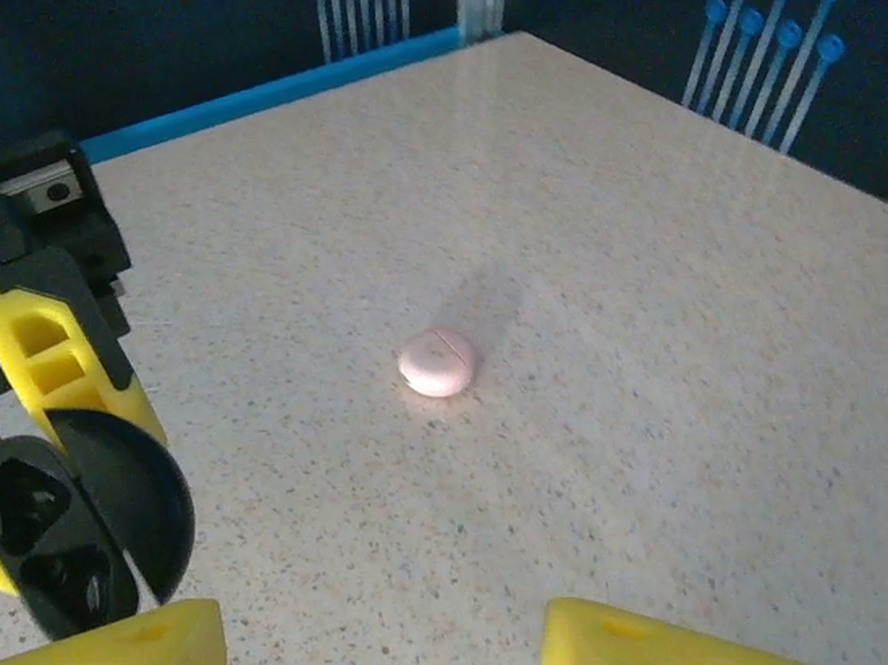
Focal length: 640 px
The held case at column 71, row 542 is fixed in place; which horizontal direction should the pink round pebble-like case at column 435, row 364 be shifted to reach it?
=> left
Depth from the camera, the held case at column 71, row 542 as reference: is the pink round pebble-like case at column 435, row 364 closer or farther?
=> farther
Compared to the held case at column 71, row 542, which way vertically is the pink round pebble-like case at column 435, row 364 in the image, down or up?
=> up
